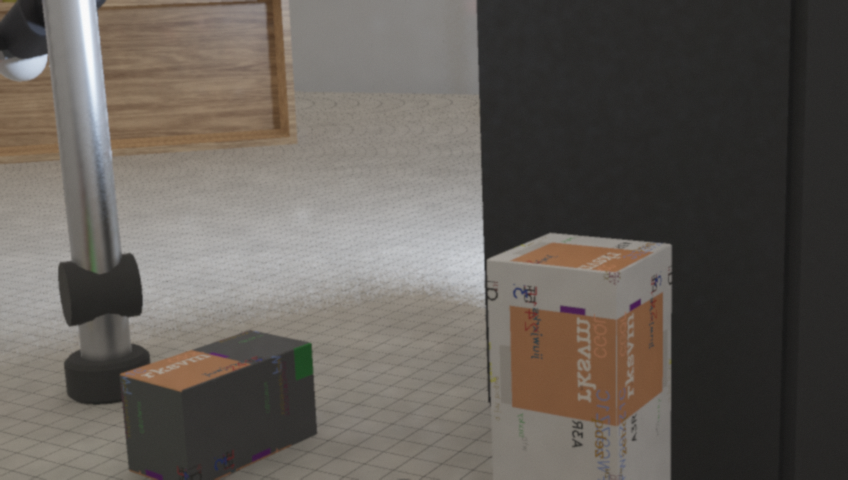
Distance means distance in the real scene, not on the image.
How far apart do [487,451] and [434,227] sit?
0.832 m

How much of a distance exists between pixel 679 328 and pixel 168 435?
1.175ft

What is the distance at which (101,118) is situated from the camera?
98.8cm

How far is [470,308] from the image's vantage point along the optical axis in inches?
49.70

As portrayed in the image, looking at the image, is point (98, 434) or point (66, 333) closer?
point (98, 434)

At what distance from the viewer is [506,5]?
868 mm

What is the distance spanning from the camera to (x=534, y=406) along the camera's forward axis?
2.034 ft

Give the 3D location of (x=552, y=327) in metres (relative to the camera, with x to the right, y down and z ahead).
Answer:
(0.066, 0.045, 0.604)

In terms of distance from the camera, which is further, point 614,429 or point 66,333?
point 66,333

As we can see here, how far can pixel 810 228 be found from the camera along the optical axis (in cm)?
64.8

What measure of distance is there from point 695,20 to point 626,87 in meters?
0.078

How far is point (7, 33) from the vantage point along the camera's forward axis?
46.87 inches

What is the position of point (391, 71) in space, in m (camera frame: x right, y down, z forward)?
(-0.104, -0.541, 3.802)

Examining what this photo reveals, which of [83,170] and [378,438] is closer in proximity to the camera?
[378,438]

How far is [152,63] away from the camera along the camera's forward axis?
2.721 metres

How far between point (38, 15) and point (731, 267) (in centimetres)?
76.9

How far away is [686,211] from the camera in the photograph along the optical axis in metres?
0.721

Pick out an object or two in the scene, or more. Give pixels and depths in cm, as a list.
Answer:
- box (218, 407): 83.7 cm
